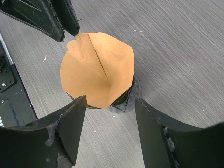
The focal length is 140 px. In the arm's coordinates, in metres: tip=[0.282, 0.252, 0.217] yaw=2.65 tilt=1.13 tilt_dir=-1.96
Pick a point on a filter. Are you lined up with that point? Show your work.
Filter: pixel (98, 66)
Going straight down, the gripper lands at: (113, 102)
Error right in the image ≈ -0.024 m
Error up in the image ≈ 0.052 m
Image right, in the arm's axes = (cos(yaw), sin(yaw)) = (cos(2.65), sin(2.65)) = (-0.882, 0.472)
Image up, in the arm's axes = (-sin(yaw), cos(yaw)) = (-0.472, -0.882)
Move = error right × image right + error up × image up = -0.024 × (-0.882, 0.472) + 0.052 × (-0.472, -0.882) = (-0.003, -0.057) m
Target = tip + move = (0.282, 0.252) + (-0.003, -0.057) = (0.279, 0.195) m
Length of the move = √((-0.003)² + (-0.057)²) = 0.057 m
Lined up (within 0.02 m)? 0.057 ≥ 0.02, so no
